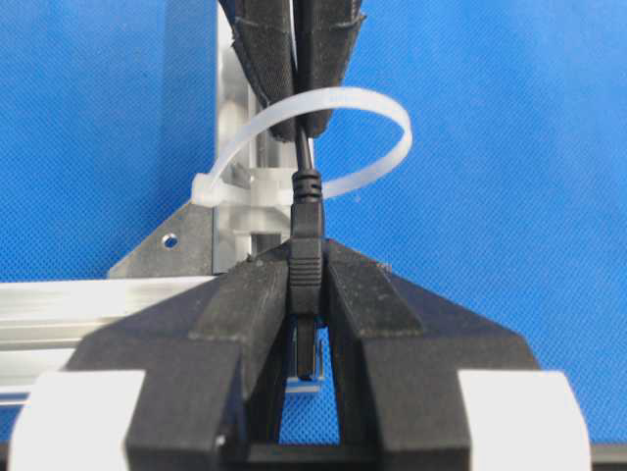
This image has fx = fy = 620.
which one closer to camera, the point at (393, 179) or the point at (330, 26)?
point at (330, 26)
What depth does the camera see the point at (482, 313) at? Report lengths in inches. No need to be exact. Leave out the unit.
8
Checking: how far is the point at (559, 136) from my camera right now? Report lengths in inches. No need to be exact. Leave out the unit.
9
please estimate depth for the point at (378, 188)
Report lengths in inches. No need to be exact. Leave out the unit.
8
What is the Euclidean distance between the point at (378, 188) and the point at (154, 153)? Report lengths in inches. No need to be exact. Leave out the unit.
3
depth from camera for the point at (154, 153)
Report lengths in inches. No need to be exact. Leave out the unit.
8
What's the depth to the point at (197, 99)? Report lengths in inches. No need to be exact. Leave out the unit.
9
